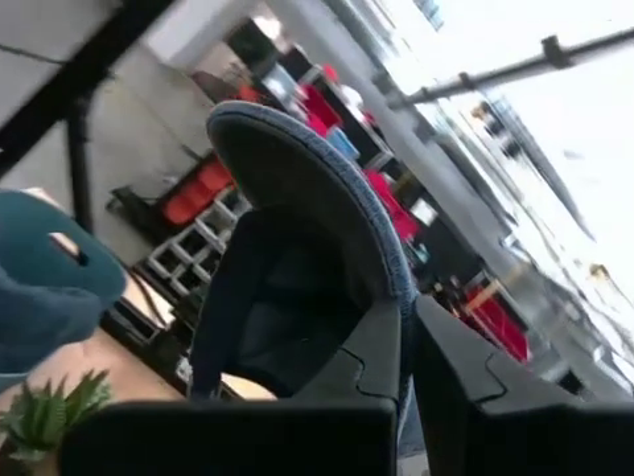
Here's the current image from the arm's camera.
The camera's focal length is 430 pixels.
[request] how far apart pixel x=363, y=394 and pixel x=507, y=321
In centimeters, please.
[reply] About 599.6 cm apart.
[request] Give me the range from the camera to pixel x=363, y=394. In centimeters, please.
[reply] Estimated at 5.9 cm.
[request] does pixel x=395, y=370 sit closer to the lens than pixel x=507, y=321 does
[reply] Yes.
[request] What distance is pixel x=266, y=198 from the camera at? In centimeters, please.
[reply] 15.4 cm, roughly.
[request] From the camera's point of view, is pixel x=251, y=278 more than 40 cm away?
[reply] No.
